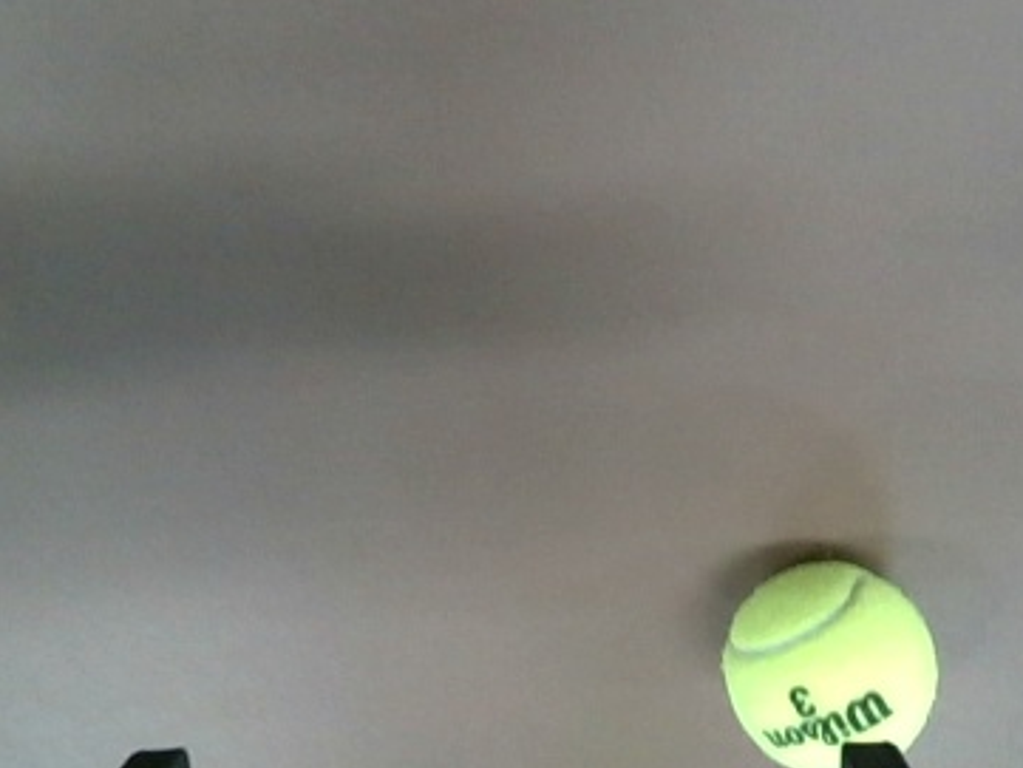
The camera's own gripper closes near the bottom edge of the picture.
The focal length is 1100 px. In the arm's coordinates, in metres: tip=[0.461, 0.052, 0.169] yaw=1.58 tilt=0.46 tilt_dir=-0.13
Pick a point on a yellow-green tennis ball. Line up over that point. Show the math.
Yellow-green tennis ball: at (831, 650)
Going straight down, the gripper lands at: (586, 245)
Offset right in the image ≈ 0.075 m
Offset up in the image ≈ -0.113 m
Image right, in the arm's axes = (cos(yaw), sin(yaw)) = (cos(1.58), sin(1.58)) = (-0.009, 1.000)
Image up, in the arm's axes = (-sin(yaw), cos(yaw)) = (-1.000, -0.009)
Move = offset right × image right + offset up × image up = 0.075 × (-0.009, 1.000) + (-0.113) × (-1.000, -0.009) = (0.112, 0.076) m
New position = tip + move = (0.461, 0.052) + (0.112, 0.076) = (0.573, 0.128) m
Length of the move = √(0.112² + 0.076²) = 0.135 m
Lined up before moving (within 0.02 m)? 0.135 ≥ 0.02, so no
